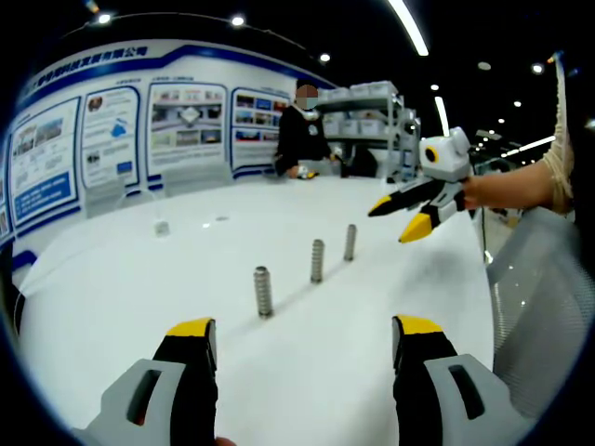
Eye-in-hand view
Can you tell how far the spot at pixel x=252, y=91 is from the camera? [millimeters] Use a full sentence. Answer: The spot at pixel x=252, y=91 appears at a camera distance of 2057 mm.
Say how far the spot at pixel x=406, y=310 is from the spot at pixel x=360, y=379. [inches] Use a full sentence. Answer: The spot at pixel x=406, y=310 and the spot at pixel x=360, y=379 are 4.2 in apart.
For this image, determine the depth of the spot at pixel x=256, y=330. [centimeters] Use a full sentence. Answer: In camera coordinates, the spot at pixel x=256, y=330 has a depth of 17.3 cm.
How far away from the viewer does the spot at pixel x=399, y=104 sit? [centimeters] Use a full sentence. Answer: Along the camera's viewing axis, the spot at pixel x=399, y=104 is 205.6 cm out.
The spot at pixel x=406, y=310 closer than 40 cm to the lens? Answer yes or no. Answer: yes
